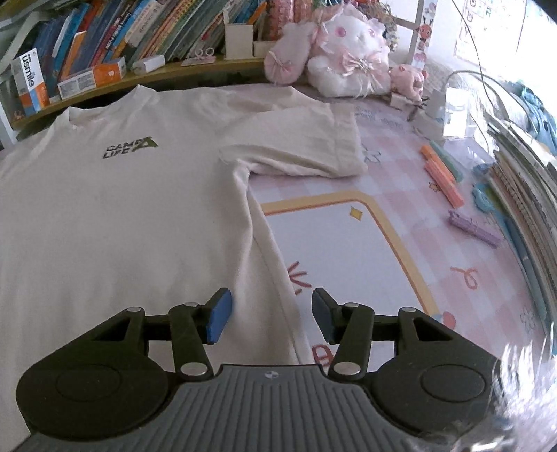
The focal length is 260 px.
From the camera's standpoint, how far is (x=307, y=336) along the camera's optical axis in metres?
0.156

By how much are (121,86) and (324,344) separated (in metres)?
0.509

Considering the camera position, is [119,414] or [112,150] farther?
[112,150]

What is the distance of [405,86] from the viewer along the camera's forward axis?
360 mm

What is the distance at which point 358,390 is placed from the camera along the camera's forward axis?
0.047 metres

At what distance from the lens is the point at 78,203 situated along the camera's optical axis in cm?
21.9

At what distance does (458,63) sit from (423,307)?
1.057m

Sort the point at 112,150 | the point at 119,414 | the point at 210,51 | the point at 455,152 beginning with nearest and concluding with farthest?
the point at 119,414
the point at 112,150
the point at 455,152
the point at 210,51

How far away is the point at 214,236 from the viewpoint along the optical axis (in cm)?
19.8

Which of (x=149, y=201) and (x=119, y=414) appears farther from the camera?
(x=149, y=201)

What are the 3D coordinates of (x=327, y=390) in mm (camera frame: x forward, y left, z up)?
(48, -12, -35)

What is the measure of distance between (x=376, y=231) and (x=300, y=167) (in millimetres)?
99

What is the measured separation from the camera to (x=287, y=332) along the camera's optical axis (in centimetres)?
15.6

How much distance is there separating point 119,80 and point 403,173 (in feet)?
1.641

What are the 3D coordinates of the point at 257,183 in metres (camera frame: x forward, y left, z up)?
(0.243, 0.012, 0.045)

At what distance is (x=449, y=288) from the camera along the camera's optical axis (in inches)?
7.00

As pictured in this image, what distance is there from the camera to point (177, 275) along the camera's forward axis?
0.176 m

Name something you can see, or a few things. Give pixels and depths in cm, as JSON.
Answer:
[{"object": "purple pen", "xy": [475, 228], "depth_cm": 21.0}, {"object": "white-and-pink plush toy", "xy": [348, 52], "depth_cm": 33.0}]
